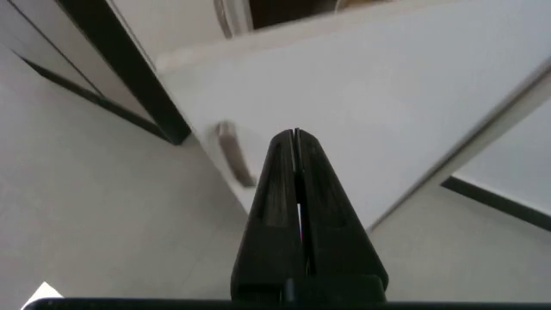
<question>What's the distance from my viewpoint to the spot at pixel (x=128, y=294) in inches? No need to be exact.</question>
<answer>33 inches</answer>
<question>More than 80 inches between the camera and the spot at pixel (x=424, y=205)? (yes/no)</question>
<answer>no</answer>
<question>I'd like to know the distance between the spot at pixel (x=424, y=205) and the spot at pixel (x=128, y=294). [inches] No need to be exact.</question>
<answer>36 inches</answer>
